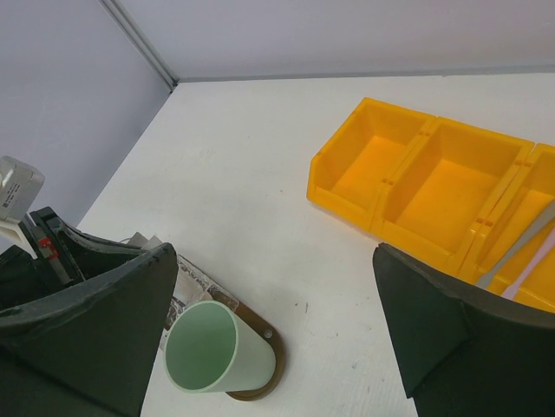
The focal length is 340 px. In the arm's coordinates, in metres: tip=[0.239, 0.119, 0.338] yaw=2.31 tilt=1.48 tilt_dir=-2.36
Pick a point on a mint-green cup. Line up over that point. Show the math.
Mint-green cup: at (214, 354)
Going straight down, the gripper lands at: (379, 367)
Offset right in the picture ≈ -0.182 m
Offset up in the picture ≈ 0.014 m
Picture right, in the arm's axes = (cos(yaw), sin(yaw)) = (cos(2.31), sin(2.31)) = (-0.674, 0.739)
Picture up, in the arm's axes = (-sin(yaw), cos(yaw)) = (-0.739, -0.674)
Move = offset right * picture right + offset up * picture up = -0.182 * (-0.674, 0.739) + 0.014 * (-0.739, -0.674) = (0.112, -0.144) m
Goal = tip + move = (0.239, 0.119) + (0.112, -0.144) = (0.351, -0.025) m
Length of the move = sqrt(0.112^2 + (-0.144)^2) = 0.182 m
Lined up to begin with (within 0.02 m)? 0.182 >= 0.02, so no
